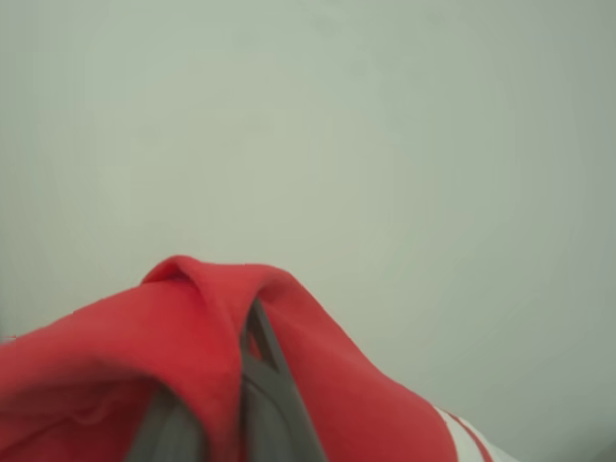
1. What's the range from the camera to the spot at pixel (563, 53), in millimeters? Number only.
446
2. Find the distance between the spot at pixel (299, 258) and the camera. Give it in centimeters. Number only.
58.2
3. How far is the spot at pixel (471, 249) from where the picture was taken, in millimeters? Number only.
514
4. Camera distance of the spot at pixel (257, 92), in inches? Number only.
21.5
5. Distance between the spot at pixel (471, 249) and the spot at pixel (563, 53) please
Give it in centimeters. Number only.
19.8
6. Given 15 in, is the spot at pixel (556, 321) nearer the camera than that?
No
